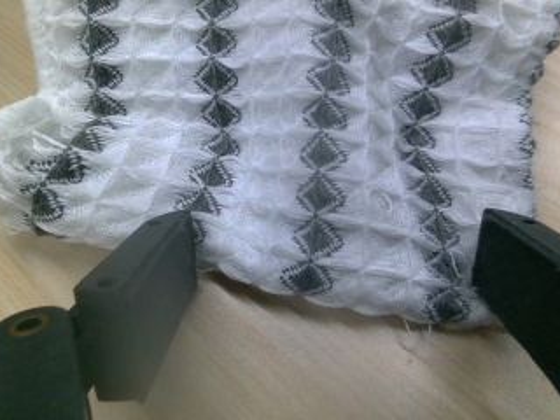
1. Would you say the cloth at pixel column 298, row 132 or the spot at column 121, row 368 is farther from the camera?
cloth at pixel column 298, row 132
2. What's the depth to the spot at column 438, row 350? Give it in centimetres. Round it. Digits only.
9
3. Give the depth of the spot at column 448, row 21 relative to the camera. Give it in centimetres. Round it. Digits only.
9
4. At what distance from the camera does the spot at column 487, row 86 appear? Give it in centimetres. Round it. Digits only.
9
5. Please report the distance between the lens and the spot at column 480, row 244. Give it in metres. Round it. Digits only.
0.08
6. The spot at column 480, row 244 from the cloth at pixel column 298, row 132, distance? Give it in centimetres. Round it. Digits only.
5
